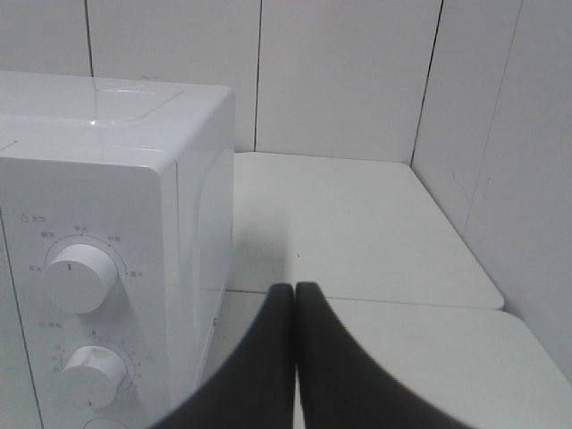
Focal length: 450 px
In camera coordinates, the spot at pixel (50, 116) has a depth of 314 mm.
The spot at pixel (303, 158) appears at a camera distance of 1057 mm.
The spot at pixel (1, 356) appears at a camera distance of 290 mm.
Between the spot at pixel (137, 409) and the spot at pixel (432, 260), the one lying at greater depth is the spot at pixel (432, 260).
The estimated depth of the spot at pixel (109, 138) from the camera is 276 mm.
